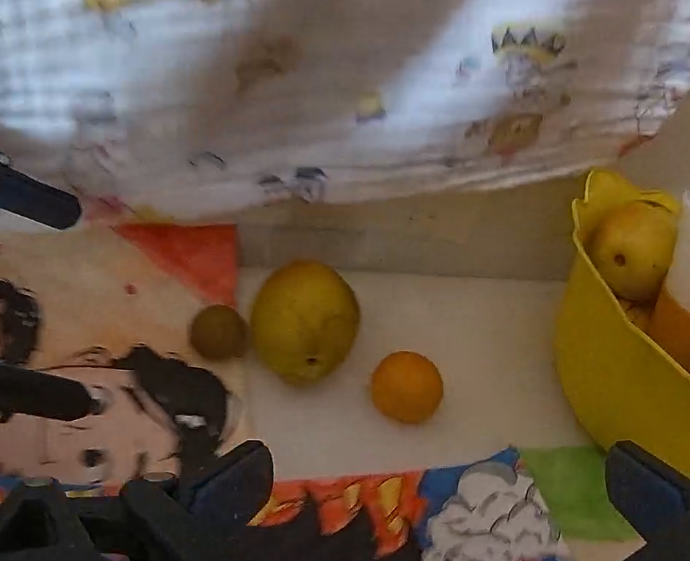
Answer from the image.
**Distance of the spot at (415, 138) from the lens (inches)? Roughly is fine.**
Roughly 10 in from the viewpoint.

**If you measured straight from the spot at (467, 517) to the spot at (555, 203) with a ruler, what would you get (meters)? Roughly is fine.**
My estimate is 0.20 m.

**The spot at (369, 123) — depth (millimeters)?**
It's roughly 259 mm from the lens.

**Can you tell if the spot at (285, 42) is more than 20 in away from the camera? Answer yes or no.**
no

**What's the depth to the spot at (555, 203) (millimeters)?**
Somewhere near 328 mm.

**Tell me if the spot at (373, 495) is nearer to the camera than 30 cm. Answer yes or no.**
yes

